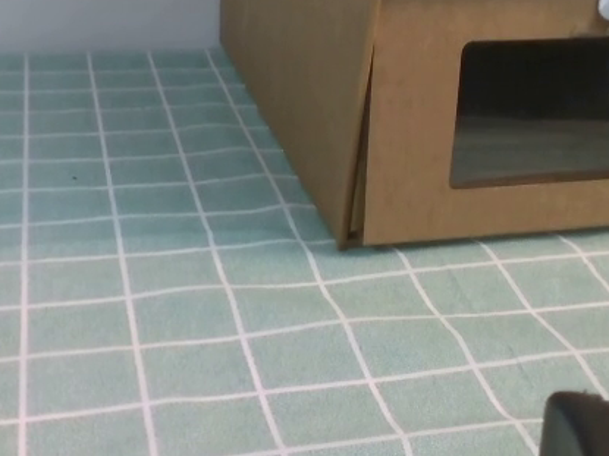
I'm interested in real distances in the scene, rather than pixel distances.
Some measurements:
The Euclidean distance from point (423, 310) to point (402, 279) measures 2.6 cm.
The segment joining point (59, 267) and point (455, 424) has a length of 19.8 cm.
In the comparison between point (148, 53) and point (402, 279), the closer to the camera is point (402, 279).
